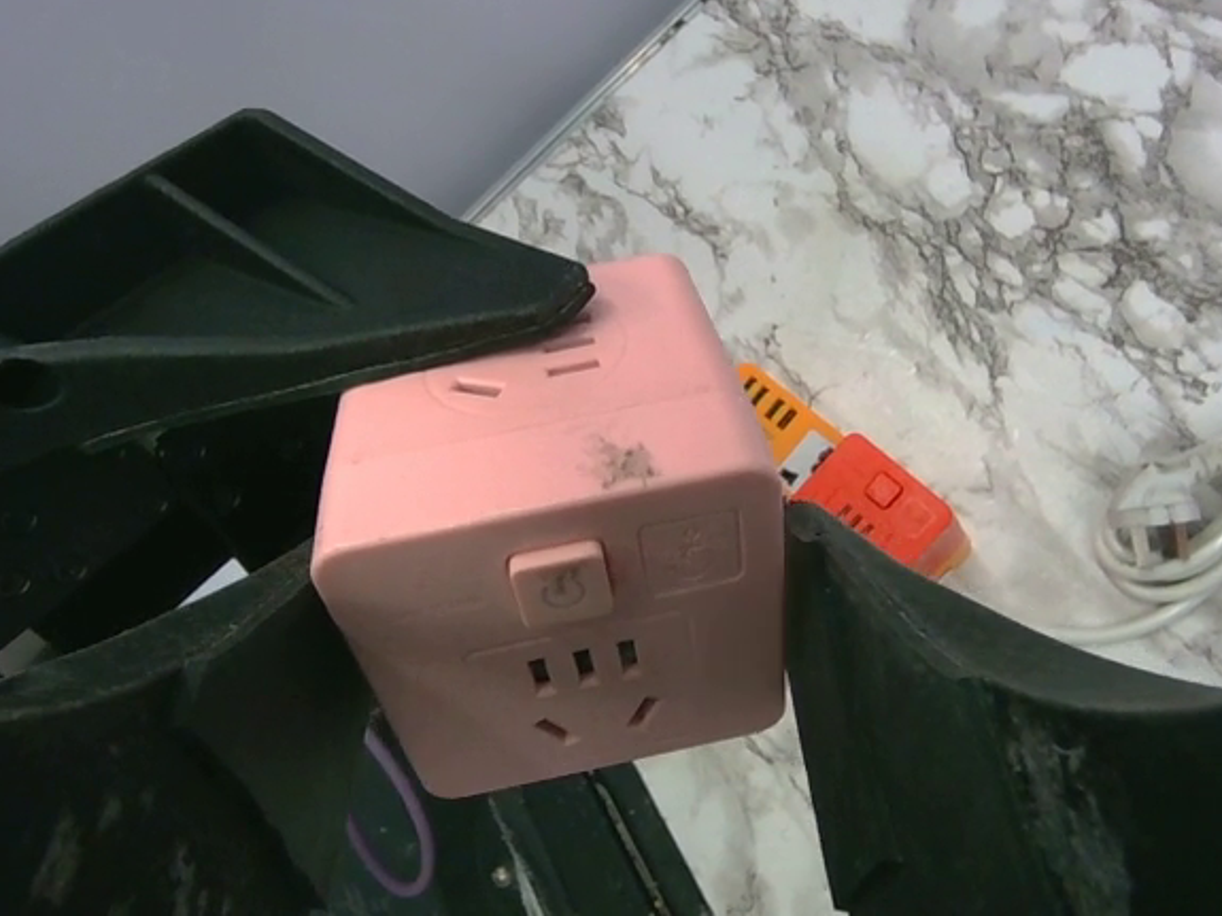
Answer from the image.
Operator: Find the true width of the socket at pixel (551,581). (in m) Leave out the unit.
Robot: 0.061
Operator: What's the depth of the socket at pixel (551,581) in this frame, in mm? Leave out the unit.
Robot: 105
